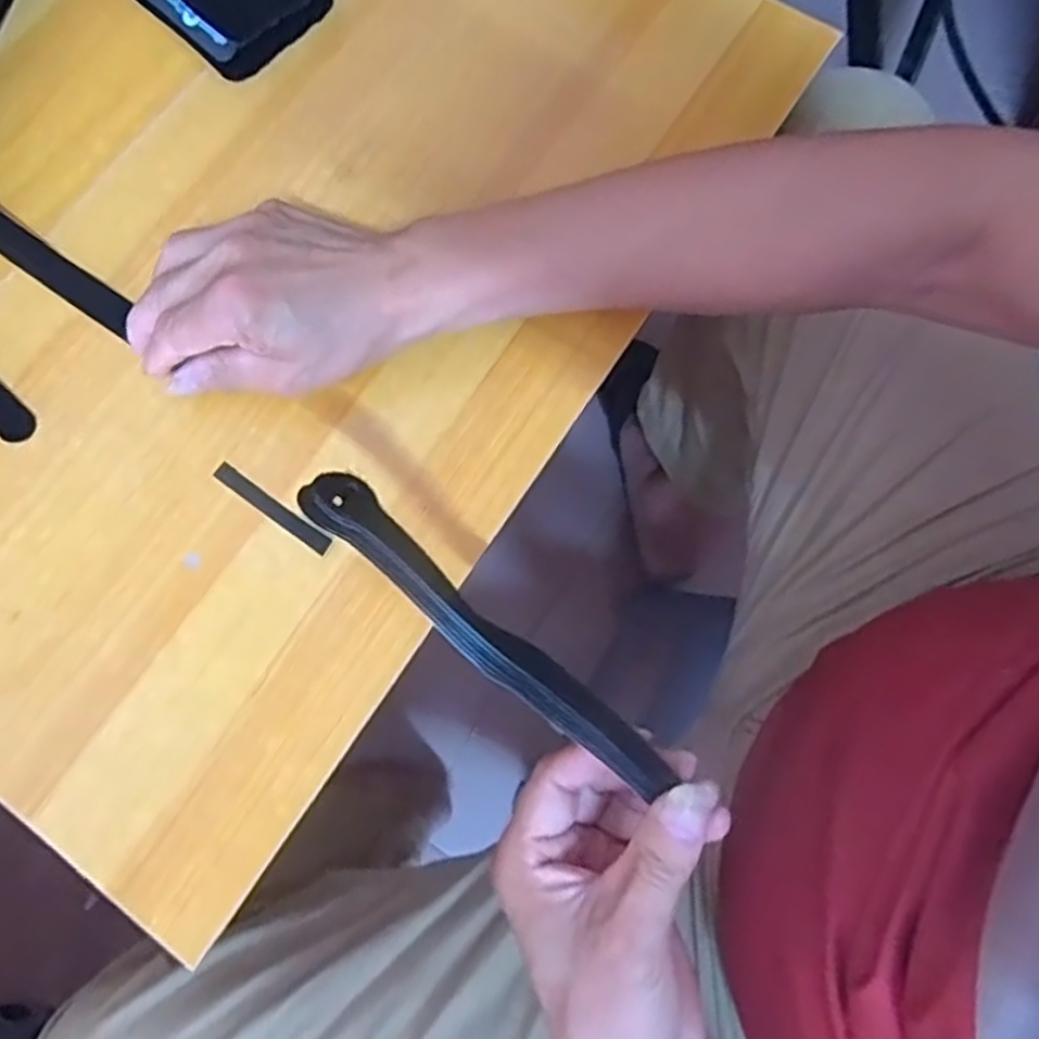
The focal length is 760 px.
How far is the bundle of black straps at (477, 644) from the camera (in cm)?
28.5
